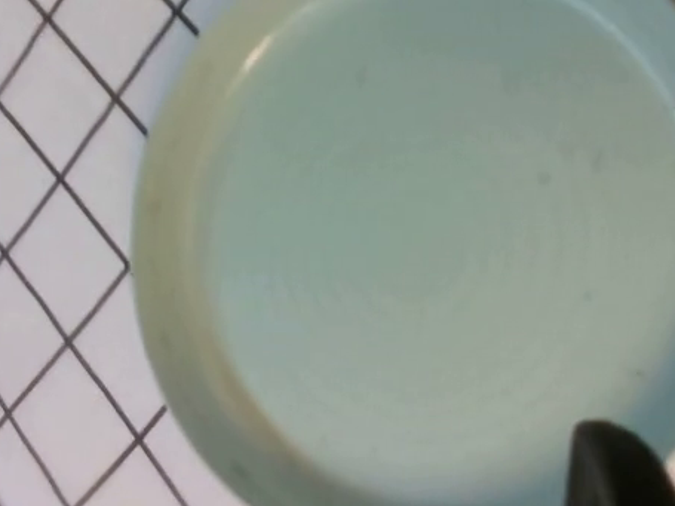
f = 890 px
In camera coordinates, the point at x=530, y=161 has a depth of 30 cm.
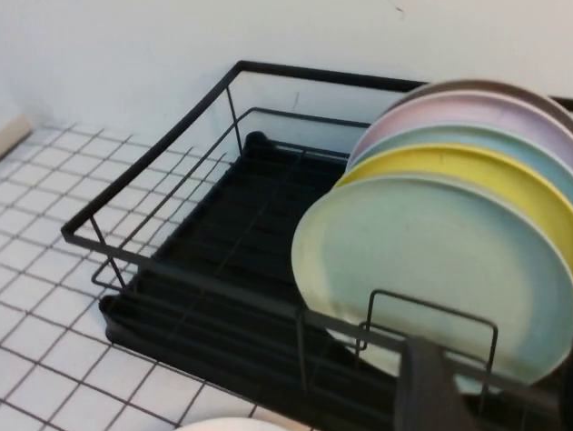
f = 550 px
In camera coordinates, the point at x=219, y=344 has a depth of 46 cm.
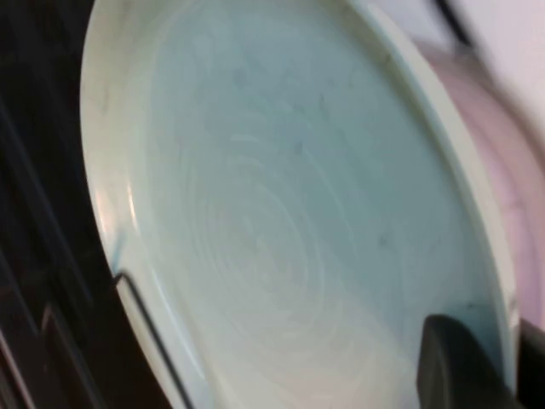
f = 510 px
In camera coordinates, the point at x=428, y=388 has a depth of 11 cm.
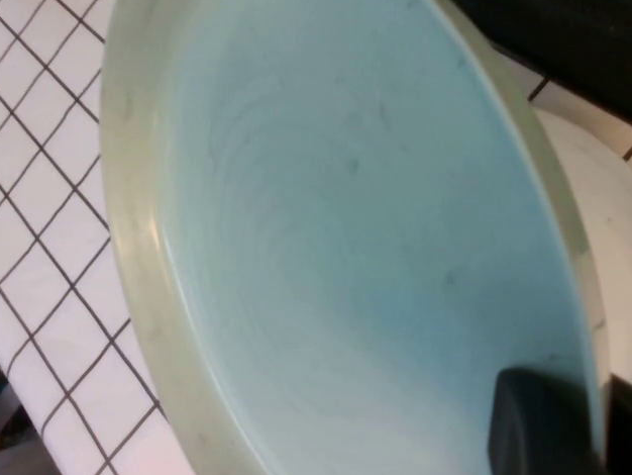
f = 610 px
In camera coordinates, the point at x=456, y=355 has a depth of 13 cm.
